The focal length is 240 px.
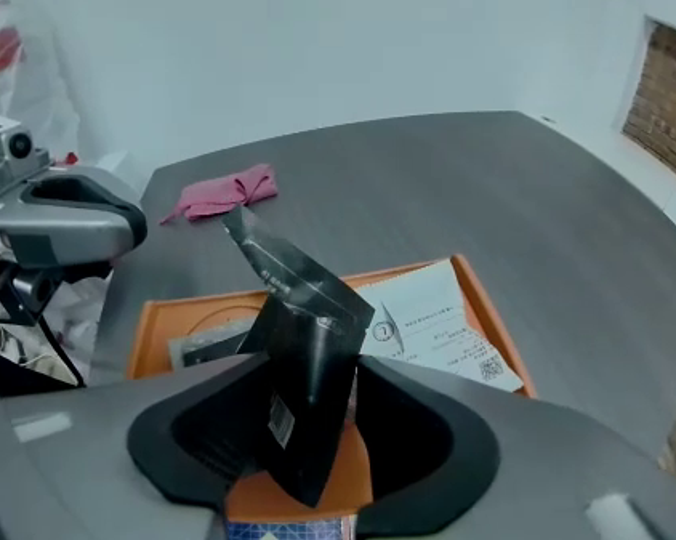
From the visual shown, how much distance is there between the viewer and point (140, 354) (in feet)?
0.435

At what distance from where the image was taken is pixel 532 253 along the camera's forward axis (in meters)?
0.279

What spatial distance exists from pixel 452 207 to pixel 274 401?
0.344 m

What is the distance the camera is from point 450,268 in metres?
0.160

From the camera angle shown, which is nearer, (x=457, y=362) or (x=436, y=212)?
(x=457, y=362)

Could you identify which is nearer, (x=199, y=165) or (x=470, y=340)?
(x=470, y=340)

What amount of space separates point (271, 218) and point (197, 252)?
11.3 centimetres

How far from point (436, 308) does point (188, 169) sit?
54.3 centimetres

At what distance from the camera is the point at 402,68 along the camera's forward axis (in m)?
0.462

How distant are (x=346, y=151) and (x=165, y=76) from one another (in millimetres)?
404

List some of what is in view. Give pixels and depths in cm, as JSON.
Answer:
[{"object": "white printed packet", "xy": [442, 324], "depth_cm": 13.5}, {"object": "black packet", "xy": [305, 351], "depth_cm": 9.4}]

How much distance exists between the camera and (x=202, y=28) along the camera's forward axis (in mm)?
277

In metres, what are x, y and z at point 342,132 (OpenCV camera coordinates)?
(0.013, -0.317, 0.506)

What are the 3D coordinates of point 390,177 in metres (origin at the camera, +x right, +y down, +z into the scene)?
(0.090, -0.155, 0.387)

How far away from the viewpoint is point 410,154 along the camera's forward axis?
17.07 inches

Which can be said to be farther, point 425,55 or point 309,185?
point 425,55

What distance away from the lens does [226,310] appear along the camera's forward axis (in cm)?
16.4

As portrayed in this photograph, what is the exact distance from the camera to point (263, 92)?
0.419 m
